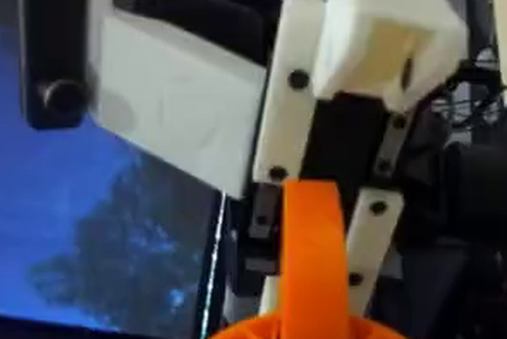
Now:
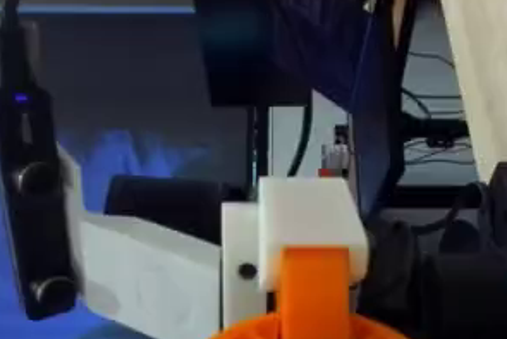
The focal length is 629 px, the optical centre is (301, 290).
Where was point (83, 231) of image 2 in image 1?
[105, 28]
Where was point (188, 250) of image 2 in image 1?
[223, 61]
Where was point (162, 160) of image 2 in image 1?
hidden
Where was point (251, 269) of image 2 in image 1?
[303, 77]
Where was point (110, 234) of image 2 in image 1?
[137, 34]
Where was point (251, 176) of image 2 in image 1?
hidden
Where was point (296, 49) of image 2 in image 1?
out of view
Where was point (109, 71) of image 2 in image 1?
out of view
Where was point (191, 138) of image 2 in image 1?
hidden
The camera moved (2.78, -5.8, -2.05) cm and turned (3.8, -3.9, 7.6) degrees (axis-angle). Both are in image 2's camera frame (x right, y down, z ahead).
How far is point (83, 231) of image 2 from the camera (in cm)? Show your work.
Same point in image 1: (105, 28)
Lens distortion: small
Corrected for the turn = (105, 28) rotated by (-3.8, 3.9, -7.6) degrees = (126, 104)
Disparity in y = 104 - 231 = -127 px
Pixels from centre = 104 - 290 = -186 px
Depth = (focal length × move down - pixels from centre × move ahead) / disparity = (629 × (-5.8) - (-186) × (-2.05)) / (-127) = (-3648.2 - 381.3) / (-127) = -4029.5 / (-127) = 31.7 cm
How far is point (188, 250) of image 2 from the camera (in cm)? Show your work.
Same point in image 1: (223, 61)
Lens distortion: small
Corrected for the turn = (223, 61) rotated by (-3.8, 3.9, -7.6) degrees = (241, 118)
Disparity in y = 118 - 250 = -132 px
Pixels from centre = 118 - 290 = -172 px
Depth = (focal length × move down - pixels from centre × move ahead) / disparity = (629 × (-5.8) - (-172) × (-2.05)) / (-132) = (-3648.2 - 352.6) / (-132) = -4000.8 / (-132) = 30.3 cm
